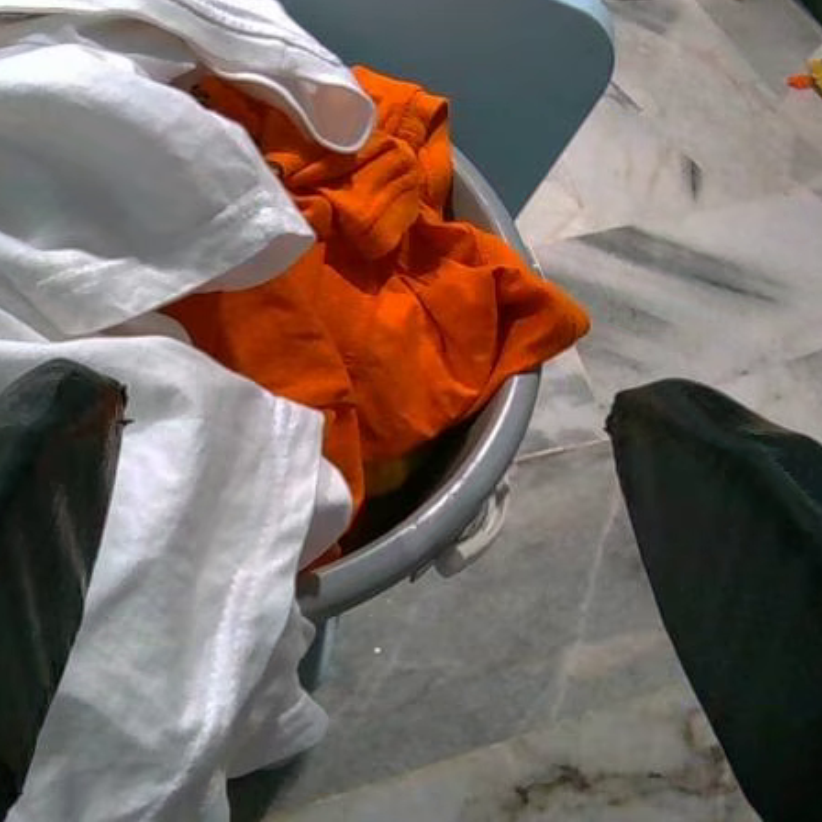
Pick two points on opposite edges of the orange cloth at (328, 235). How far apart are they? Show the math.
Physical span ≈ 17.2 cm
Edges: (204, 80), (470, 412)
Span in pixels = √((470 - 204)² + (412 - 80)²) = 425 px
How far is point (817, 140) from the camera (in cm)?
136.2
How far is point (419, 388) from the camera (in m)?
0.315
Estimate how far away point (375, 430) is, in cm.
31.0
